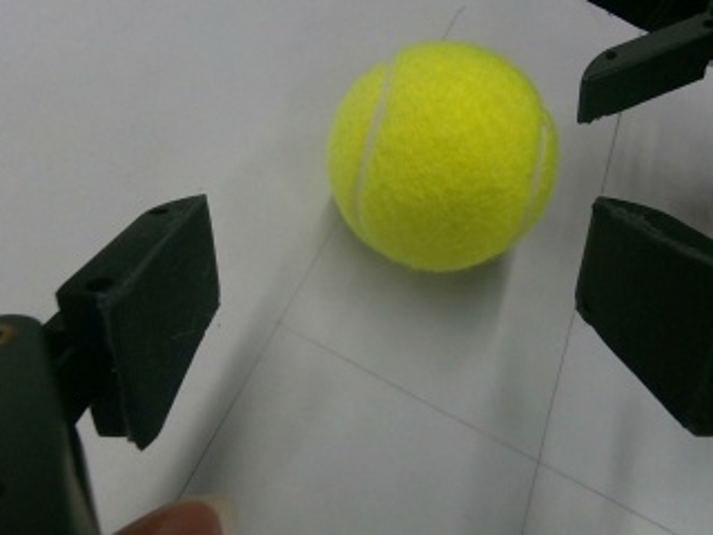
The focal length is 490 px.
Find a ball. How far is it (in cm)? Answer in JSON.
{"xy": [442, 157], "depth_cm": 11.9}
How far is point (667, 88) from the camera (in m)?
0.161
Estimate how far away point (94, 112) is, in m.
0.162
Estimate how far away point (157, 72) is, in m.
0.175
